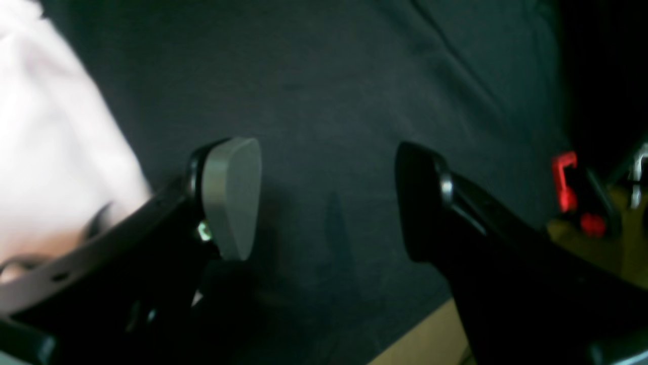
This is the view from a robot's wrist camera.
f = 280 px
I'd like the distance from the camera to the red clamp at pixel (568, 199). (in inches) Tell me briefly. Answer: Roughly 11.8 in from the viewpoint.
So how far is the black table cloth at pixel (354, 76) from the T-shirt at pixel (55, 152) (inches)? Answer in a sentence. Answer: The distance is about 7.4 in.
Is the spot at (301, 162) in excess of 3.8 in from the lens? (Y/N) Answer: Y
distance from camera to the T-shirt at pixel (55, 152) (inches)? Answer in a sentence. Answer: It's roughly 5.7 in from the lens.
